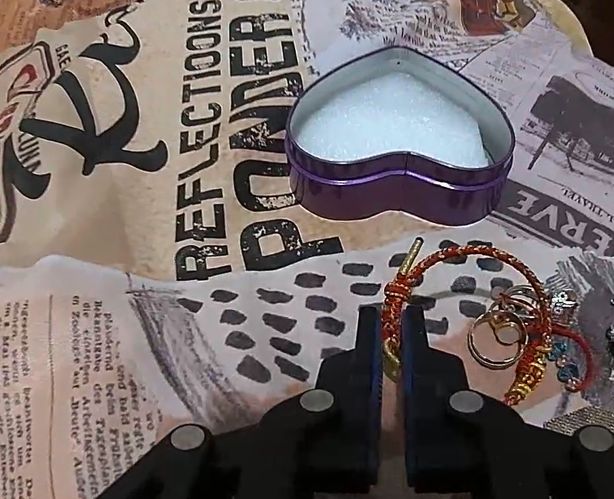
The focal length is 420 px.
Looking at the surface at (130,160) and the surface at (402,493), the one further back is the surface at (130,160).
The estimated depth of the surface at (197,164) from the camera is 197 millimetres.
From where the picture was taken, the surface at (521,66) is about 242 millimetres away.
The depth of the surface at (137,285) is 149 millimetres.
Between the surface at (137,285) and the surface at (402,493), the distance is 115 millimetres.
